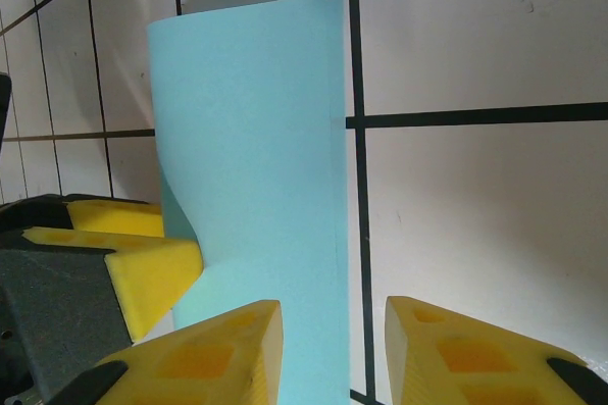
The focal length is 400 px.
Up or down, and how much, to bring the fingers in line with the teal paper sheet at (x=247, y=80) in the wrist camera picture?
Answer:
3.5 centimeters up
What's the left-right separation from the fingertips to the teal paper sheet?
Answer:
3.1 centimeters left
Estimate the distance between the camera and the teal paper sheet.
Answer:
15.5 centimeters
